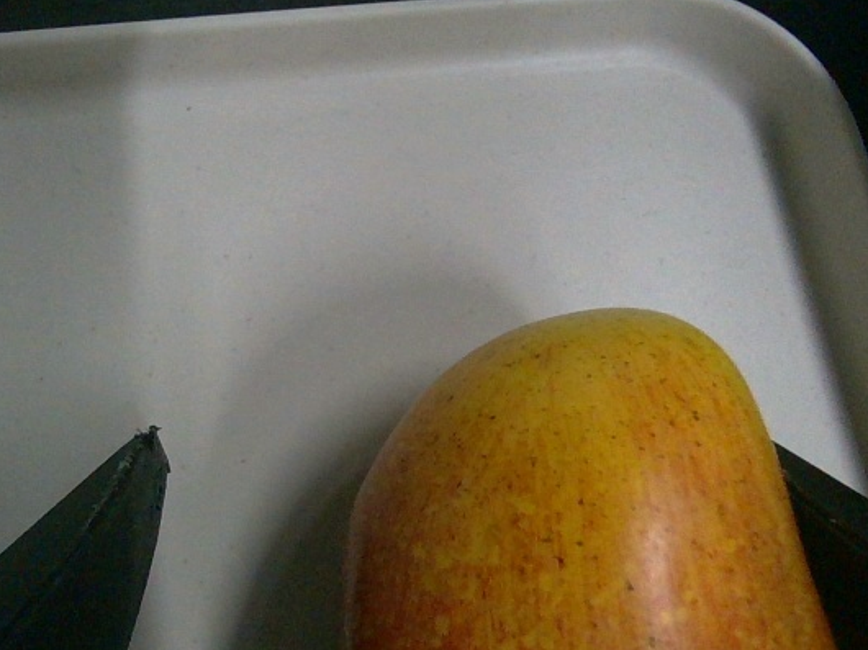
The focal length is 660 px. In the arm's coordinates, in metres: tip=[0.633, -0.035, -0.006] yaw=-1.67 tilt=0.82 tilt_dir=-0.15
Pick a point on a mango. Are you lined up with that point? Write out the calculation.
Mango: at (490, 467)
Where the gripper would land if lowered vertically: (430, 459)
Offset right in the picture ≈ 0.002 m
Offset up in the picture ≈ -0.003 m
Picture right, in the arm's axes = (cos(yaw), sin(yaw)) = (cos(-1.67), sin(-1.67)) = (-0.099, -0.995)
Picture up, in the arm's axes = (-sin(yaw), cos(yaw)) = (0.995, -0.099)
Move = offset right × picture right + offset up × picture up = 0.002 × (-0.099, -0.995) + (-0.003) × (0.995, -0.099) = (-0.003, -0.002) m
Goal = tip + move = (0.633, -0.035) + (-0.003, -0.002) = (0.630, -0.037) m
Length of the move = √((-0.003)² + (-0.002)²) = 0.004 m
Lined up (within 0.02 m)? 0.004 < 0.02, so yes
